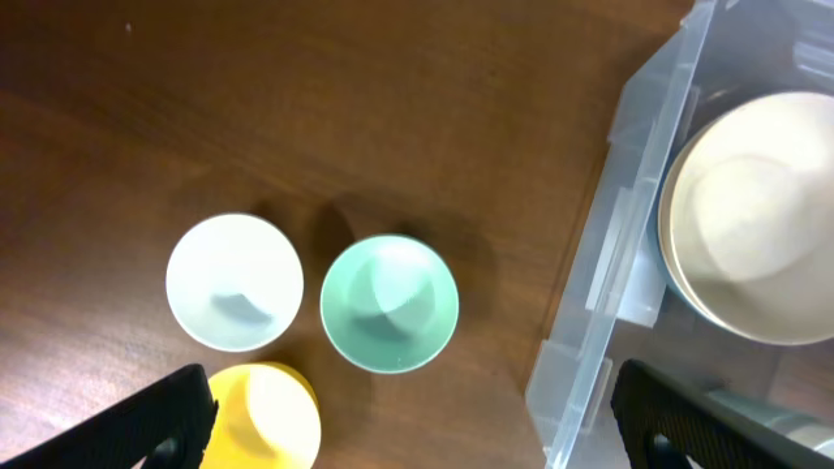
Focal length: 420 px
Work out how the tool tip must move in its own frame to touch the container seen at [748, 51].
0.271 m right, 0.057 m up, 0.305 m forward

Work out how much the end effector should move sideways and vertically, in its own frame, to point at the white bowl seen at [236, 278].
0.177 m left, 0.145 m down

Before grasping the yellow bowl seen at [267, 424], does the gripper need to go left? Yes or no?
yes

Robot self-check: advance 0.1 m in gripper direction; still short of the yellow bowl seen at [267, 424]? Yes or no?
yes

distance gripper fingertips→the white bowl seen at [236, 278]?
0.361 m

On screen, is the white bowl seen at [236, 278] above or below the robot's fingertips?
above

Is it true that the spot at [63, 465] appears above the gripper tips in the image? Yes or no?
no

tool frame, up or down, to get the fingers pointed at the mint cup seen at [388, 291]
down

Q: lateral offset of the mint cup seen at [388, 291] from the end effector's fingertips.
0.028 m left

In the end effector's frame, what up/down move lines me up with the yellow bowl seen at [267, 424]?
0.274 m down

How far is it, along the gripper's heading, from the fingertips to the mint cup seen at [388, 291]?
0.277 m

